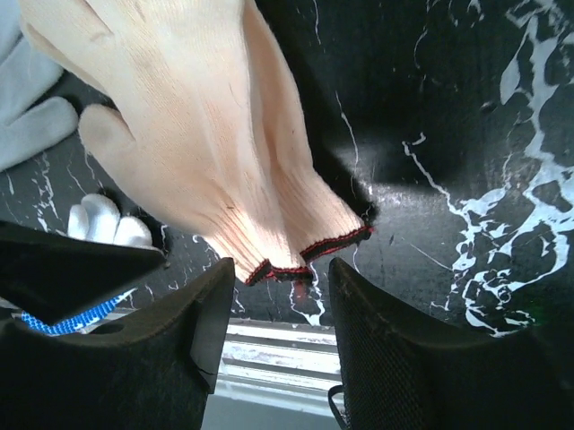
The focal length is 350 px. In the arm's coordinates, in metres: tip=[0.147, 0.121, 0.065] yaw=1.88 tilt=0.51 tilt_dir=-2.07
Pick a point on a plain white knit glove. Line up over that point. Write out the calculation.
Plain white knit glove: pixel (29, 73)
Where the gripper would land: (292, 248)
Gap right in the image ≈ -0.185 m
Gap up in the image ≈ 0.064 m
Image right, in the arm's axes = (cos(yaw), sin(yaw)) = (cos(1.88), sin(1.88)) = (-0.304, 0.953)
Image up, in the arm's axes = (-sin(yaw), cos(yaw)) = (-0.953, -0.304)
Move = gap right * image right + gap up * image up = -0.185 * (-0.304, 0.953) + 0.064 * (-0.953, -0.304) = (-0.005, -0.196) m
New position = tip + move = (0.147, 0.121) + (-0.005, -0.196) = (0.142, -0.075) m
Distance to move = sqrt((-0.005)^2 + (-0.196)^2) = 0.196 m
Already lined up (within 0.02 m)? 0.196 >= 0.02, so no
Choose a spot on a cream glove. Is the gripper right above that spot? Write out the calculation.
Cream glove: pixel (182, 148)
Where the gripper would land: (292, 248)
Gap right in the image ≈ -0.070 m
Gap up in the image ≈ 0.033 m
Image right, in the arm's axes = (cos(yaw), sin(yaw)) = (cos(1.88), sin(1.88)) = (-0.304, 0.953)
Image up, in the arm's axes = (-sin(yaw), cos(yaw)) = (-0.953, -0.304)
Move = gap right * image right + gap up * image up = -0.070 * (-0.304, 0.953) + 0.033 * (-0.953, -0.304) = (-0.010, -0.077) m
New position = tip + move = (0.147, 0.121) + (-0.010, -0.077) = (0.137, 0.044) m
Distance to move = sqrt((-0.010)^2 + (-0.077)^2) = 0.078 m
Lined up (within 0.02 m)? 0.078 >= 0.02, so no
